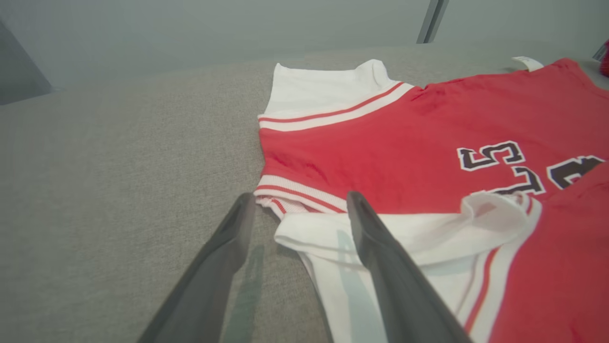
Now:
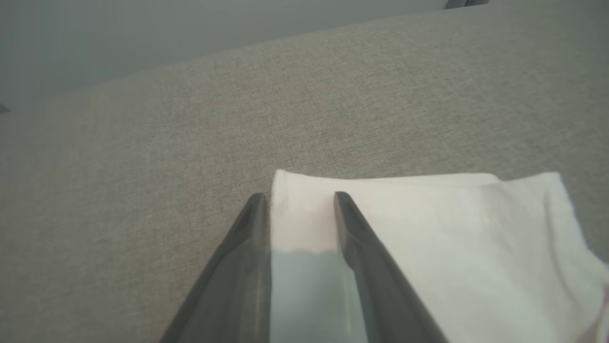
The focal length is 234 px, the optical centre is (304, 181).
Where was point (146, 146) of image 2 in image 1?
[269, 75]
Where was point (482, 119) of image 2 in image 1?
[416, 75]
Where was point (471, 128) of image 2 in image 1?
[410, 77]
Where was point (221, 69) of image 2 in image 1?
[297, 58]
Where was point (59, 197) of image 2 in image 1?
[234, 84]
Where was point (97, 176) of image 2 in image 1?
[250, 80]
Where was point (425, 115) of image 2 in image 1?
[389, 73]
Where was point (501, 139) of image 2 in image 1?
[424, 80]
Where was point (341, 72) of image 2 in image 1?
[351, 61]
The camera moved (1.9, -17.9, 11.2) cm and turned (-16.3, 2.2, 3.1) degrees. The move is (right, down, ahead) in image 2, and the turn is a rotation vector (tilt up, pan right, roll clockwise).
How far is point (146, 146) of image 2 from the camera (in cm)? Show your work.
Same point in image 1: (269, 75)
Lens distortion: small
With the camera's turn undone = (269, 75) rotated by (16.3, -2.2, -3.1) degrees = (243, -18)
Shift in y = -18 - 146 = -164 px
Pixels from centre = -18 - 181 = -199 px
Depth = (focal length * move down - pixels from centre * move ahead) / shift = (234 * (-17.9) - (-199) * 11.2) / (-164) = (-4188.6 - (-2228.8)) / (-164) = -1959.8 / (-164) = 11.9 cm
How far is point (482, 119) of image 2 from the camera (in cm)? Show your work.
Same point in image 1: (416, 75)
Lens distortion: small
With the camera's turn undone = (416, 75) rotated by (16.3, -2.2, -3.1) degrees = (418, -24)
Shift in y = -24 - 119 = -143 px
Pixels from centre = -24 - 181 = -205 px
Depth = (focal length * move down - pixels from centre * move ahead) / shift = (234 * (-17.9) - (-205) * 11.2) / (-143) = (-4188.6 - (-2296)) / (-143) = -1892.6 / (-143) = 13.2 cm
